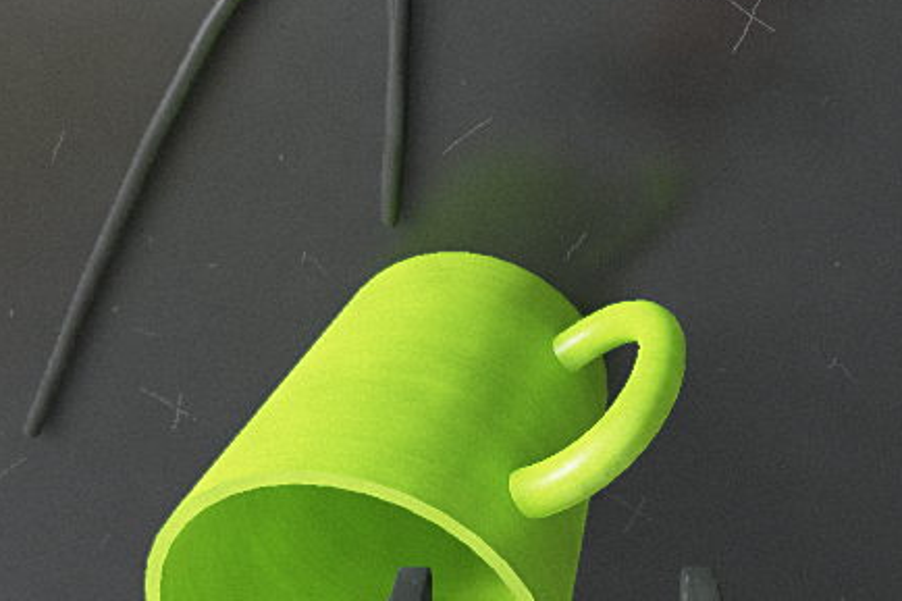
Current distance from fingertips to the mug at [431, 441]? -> 3.5 cm
